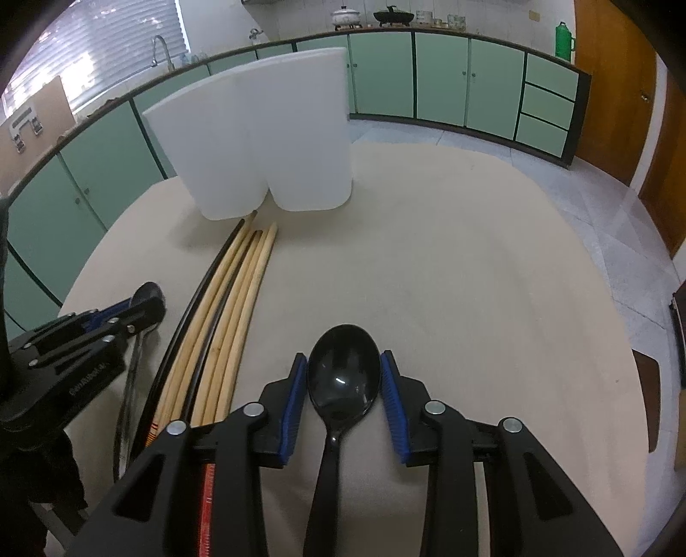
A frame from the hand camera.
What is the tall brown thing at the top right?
It is a wooden door.
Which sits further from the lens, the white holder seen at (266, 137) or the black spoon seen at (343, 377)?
The white holder
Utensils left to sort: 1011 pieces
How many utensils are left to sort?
1011 pieces
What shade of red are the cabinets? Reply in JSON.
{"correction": "The cabinets are not red; they are pale green."}
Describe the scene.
A black gripper with blue pads is at a dark spoon above a beige table in a kitchen. Light and dark chopsticks lie beside it, near white containers, and another gripper is at the left with a second spoon. Pale green cabinets line the room behind.
